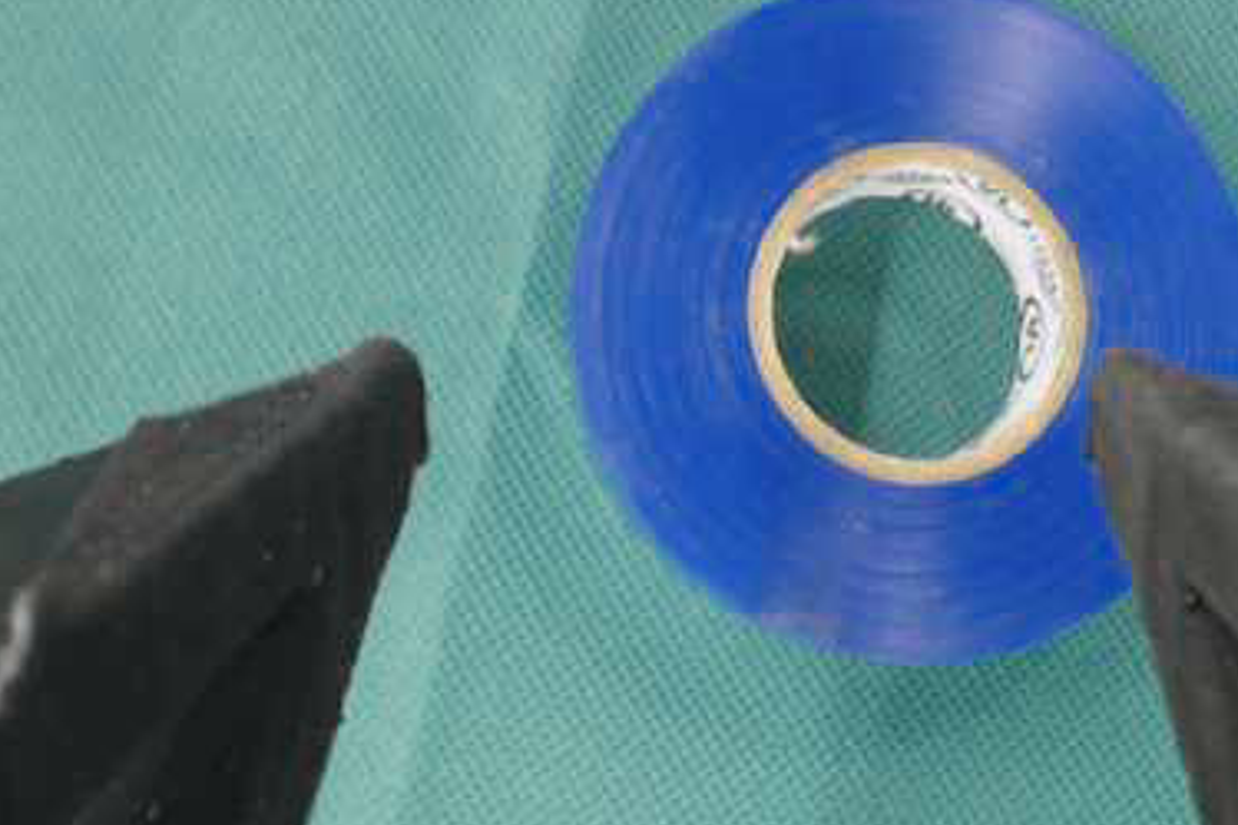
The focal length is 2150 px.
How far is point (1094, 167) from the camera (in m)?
0.236
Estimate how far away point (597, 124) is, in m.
0.247
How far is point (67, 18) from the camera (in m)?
0.240
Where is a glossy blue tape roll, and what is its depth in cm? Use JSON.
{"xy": [964, 97], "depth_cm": 23.5}
